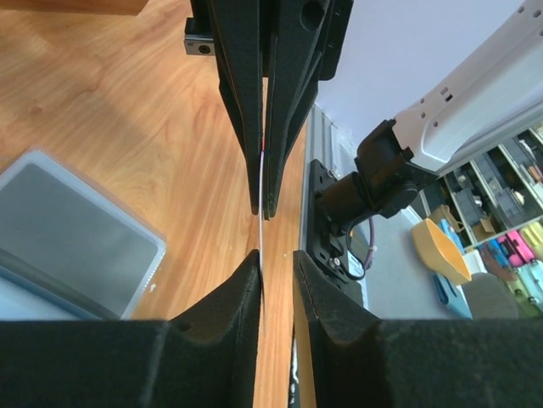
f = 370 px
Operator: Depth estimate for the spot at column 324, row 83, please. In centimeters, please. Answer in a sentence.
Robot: The spot at column 324, row 83 sits about 70.5 centimetres away.
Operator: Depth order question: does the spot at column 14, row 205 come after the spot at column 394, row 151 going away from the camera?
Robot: nope
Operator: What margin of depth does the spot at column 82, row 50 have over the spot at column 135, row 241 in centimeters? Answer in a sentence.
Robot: The spot at column 82, row 50 is farther by 8.3 centimetres.
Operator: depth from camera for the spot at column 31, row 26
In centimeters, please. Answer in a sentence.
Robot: The camera is 28.0 centimetres from the spot at column 31, row 26.
